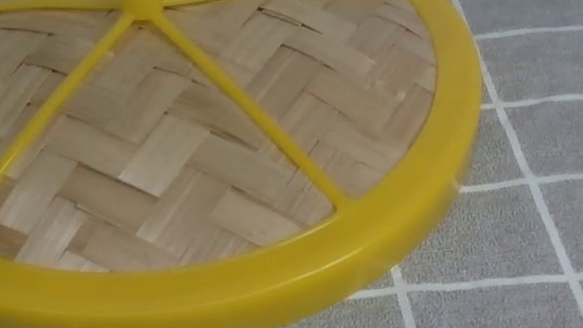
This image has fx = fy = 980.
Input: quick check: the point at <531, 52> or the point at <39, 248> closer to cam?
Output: The point at <39, 248> is closer.
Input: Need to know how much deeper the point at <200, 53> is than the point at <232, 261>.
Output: By about 4.3 cm.
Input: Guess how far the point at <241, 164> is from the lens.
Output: Its depth is about 28.8 cm.
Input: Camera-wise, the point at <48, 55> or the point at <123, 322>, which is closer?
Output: the point at <123, 322>
